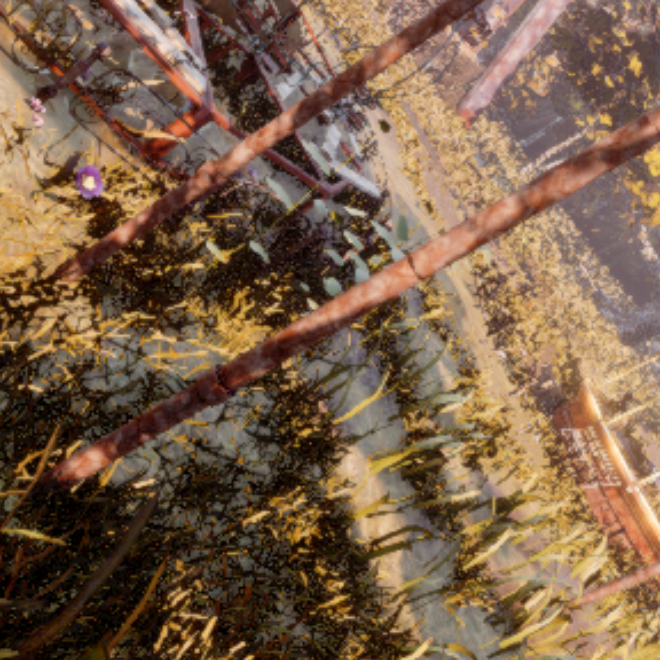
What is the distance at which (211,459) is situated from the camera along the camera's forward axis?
7259mm

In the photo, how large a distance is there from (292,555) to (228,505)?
0.77m

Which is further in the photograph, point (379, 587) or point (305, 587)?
point (379, 587)

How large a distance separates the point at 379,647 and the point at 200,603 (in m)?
2.63

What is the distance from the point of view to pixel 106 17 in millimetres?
9429

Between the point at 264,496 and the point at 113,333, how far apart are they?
226 cm

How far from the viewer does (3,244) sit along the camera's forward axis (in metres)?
5.94

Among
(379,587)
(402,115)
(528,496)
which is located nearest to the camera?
(379,587)

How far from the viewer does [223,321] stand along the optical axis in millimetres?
8359

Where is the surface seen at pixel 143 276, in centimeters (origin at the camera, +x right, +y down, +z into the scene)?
(-178, -55, 706)

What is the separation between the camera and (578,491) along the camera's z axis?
1913 centimetres

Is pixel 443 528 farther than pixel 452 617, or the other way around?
pixel 443 528

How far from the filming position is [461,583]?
32.3ft

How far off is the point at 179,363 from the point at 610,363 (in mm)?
42833

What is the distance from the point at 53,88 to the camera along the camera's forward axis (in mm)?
7009

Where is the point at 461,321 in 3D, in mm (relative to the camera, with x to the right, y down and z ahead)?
(3432, -297, 19085)

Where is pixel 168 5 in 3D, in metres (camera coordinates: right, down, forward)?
(-2.50, -5.04, 10.86)

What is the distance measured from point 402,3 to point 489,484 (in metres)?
40.1

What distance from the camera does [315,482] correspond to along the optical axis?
8005 millimetres

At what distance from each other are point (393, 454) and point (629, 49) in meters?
31.3

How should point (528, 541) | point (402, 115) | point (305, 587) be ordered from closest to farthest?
point (305, 587) < point (528, 541) < point (402, 115)

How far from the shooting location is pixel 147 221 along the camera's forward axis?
5840 mm

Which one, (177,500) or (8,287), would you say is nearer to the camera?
(8,287)
